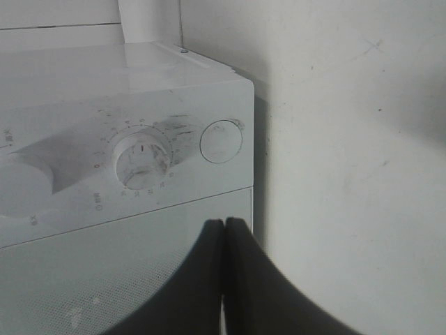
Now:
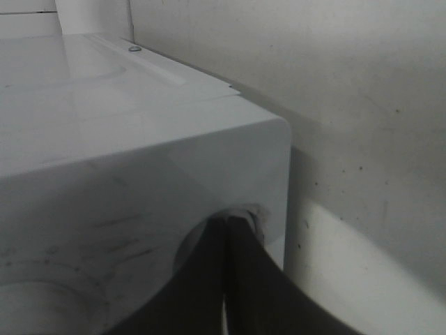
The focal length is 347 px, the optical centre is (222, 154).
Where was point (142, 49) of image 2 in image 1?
[188, 51]
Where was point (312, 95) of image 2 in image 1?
[268, 72]
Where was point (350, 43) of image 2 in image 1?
[279, 47]
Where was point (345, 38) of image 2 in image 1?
[277, 45]
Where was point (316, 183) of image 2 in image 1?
[271, 116]
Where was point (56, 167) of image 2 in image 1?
[159, 91]
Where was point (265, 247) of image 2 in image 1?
[243, 144]
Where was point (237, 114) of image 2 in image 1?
[230, 78]
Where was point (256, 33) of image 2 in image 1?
[247, 42]
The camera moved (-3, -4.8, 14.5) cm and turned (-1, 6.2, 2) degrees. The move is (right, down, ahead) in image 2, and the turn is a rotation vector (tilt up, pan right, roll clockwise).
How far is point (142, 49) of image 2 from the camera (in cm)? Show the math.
Same point in image 1: (188, 51)
Lens distortion: small
Corrected for the turn = (188, 51) rotated by (1, -6.2, -2) degrees = (145, 44)
Parallax in y = 44 - 49 = -5 px, too small to triangulate
Depth by eye: about 24.9 cm
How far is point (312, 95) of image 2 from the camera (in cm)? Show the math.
Same point in image 1: (268, 72)
Lens distortion: small
Corrected for the turn = (268, 72) rotated by (1, -6.2, -2) degrees = (227, 65)
Parallax in x = 227 - 312 = -85 px
Pixels from centre = 227 - 222 = 5 px
Depth = (focal length * move right - pixels from centre * move ahead) / parallax = (347 * (-3) - 5 * 14.5) / (-85) = (-1041 - 72.5) / (-85) = -1113.5 / (-85) = 13.1 cm
